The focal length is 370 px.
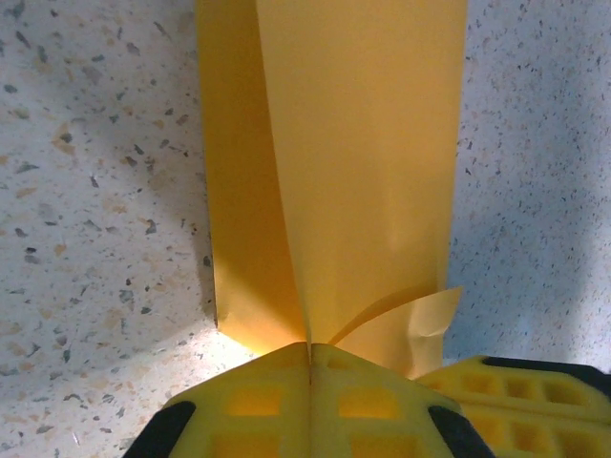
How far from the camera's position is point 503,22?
0.454ft

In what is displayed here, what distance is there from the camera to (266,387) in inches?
2.78

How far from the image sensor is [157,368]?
98 mm

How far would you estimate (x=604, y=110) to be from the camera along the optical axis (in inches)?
7.72

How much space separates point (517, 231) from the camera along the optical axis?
0.582 feet

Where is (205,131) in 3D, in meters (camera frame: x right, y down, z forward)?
(-0.024, -0.024, 0.090)

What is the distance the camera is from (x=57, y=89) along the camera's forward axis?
0.074 metres

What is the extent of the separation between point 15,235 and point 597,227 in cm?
28.1

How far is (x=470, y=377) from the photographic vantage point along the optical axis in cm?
12.6

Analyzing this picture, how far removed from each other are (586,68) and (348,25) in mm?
145

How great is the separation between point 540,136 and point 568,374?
10.5 cm

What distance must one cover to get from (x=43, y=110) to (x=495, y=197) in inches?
6.33

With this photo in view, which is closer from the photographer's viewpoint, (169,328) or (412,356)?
(169,328)

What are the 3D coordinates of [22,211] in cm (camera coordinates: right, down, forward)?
(-5.8, -0.4, 7.5)

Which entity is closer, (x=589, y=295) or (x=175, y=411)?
(x=175, y=411)

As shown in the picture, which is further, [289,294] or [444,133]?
[444,133]

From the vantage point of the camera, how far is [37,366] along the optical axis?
83 millimetres
